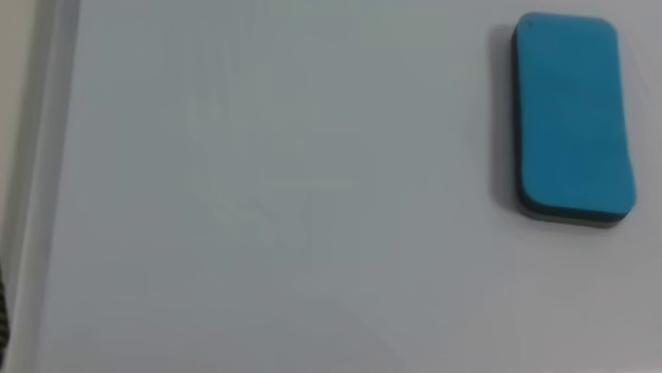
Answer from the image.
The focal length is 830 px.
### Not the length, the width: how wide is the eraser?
52 mm.

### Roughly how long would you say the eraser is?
109 mm.

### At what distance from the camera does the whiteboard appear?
460 mm.

